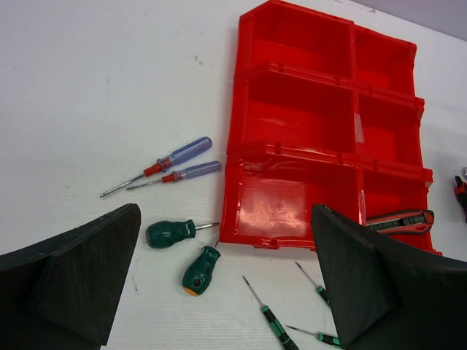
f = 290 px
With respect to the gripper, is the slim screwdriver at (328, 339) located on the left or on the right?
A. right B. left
A
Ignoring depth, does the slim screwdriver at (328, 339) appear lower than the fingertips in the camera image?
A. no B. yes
B
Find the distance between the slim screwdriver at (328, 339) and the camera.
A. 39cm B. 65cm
A
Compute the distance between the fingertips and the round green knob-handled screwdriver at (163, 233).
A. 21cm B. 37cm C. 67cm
A
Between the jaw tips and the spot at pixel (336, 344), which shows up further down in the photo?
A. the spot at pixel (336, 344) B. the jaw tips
A
